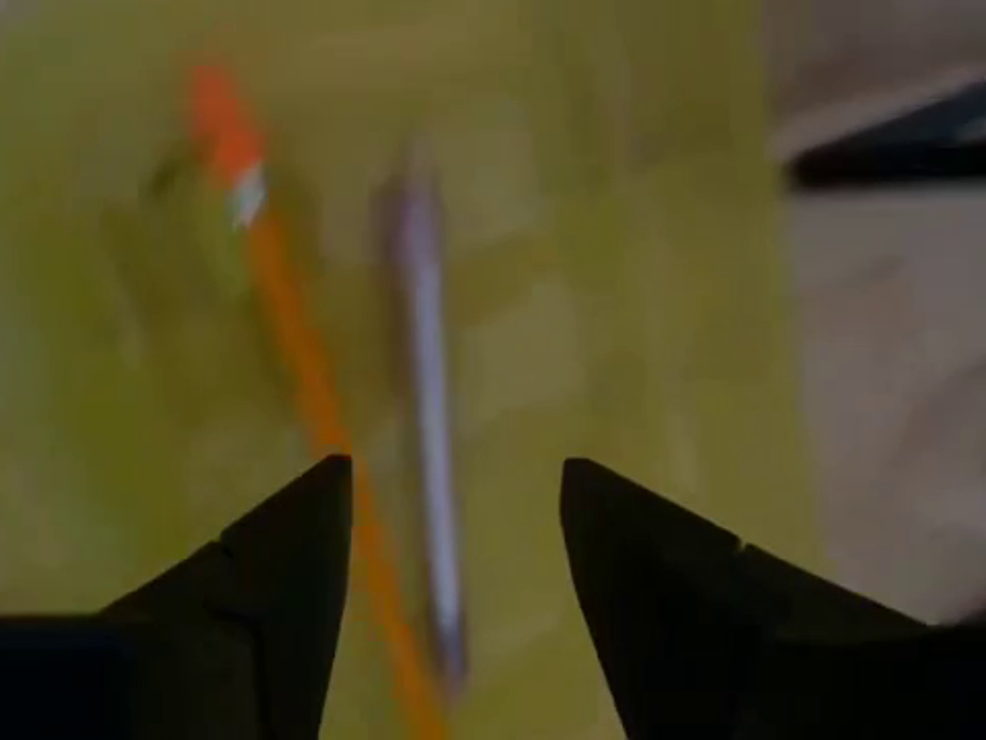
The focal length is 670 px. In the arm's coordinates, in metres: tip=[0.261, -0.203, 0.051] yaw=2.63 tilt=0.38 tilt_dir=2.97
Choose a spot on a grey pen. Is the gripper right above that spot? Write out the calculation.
Grey pen: pixel (422, 412)
Where the gripper would land: (361, 402)
Error right in the picture ≈ 0.016 m
Error up in the picture ≈ -0.004 m
Picture right, in the arm's axes = (cos(yaw), sin(yaw)) = (cos(2.63), sin(2.63)) = (-0.872, 0.490)
Picture up, in the arm's axes = (-sin(yaw), cos(yaw)) = (-0.490, -0.872)
Move = error right × picture right + error up × picture up = 0.016 × (-0.872, 0.490) + (-0.004) × (-0.490, -0.872) = (-0.012, 0.011) m
Goal = tip + move = (0.261, -0.203) + (-0.012, 0.011) = (0.249, -0.192) m
Length of the move = √((-0.012)² + 0.011²) = 0.016 m
Lined up (within 0.02 m)? 0.016 < 0.02, so yes
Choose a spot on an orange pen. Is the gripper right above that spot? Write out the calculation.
Orange pen: pixel (282, 309)
Where the gripper would land: (361, 402)
Error right in the picture ≈ -0.018 m
Error up in the picture ≈ 0.023 m
Picture right, in the arm's axes = (cos(yaw), sin(yaw)) = (cos(2.63), sin(2.63)) = (-0.872, 0.490)
Picture up, in the arm's axes = (-sin(yaw), cos(yaw)) = (-0.490, -0.872)
Move = error right × picture right + error up × picture up = -0.018 × (-0.872, 0.490) + 0.023 × (-0.490, -0.872) = (0.004, -0.029) m
Goal = tip + move = (0.261, -0.203) + (0.004, -0.029) = (0.265, -0.232) m
Length of the move = √(0.004² + (-0.029)²) = 0.029 m
Lined up (within 0.02 m)? 0.029 ≥ 0.02, so no
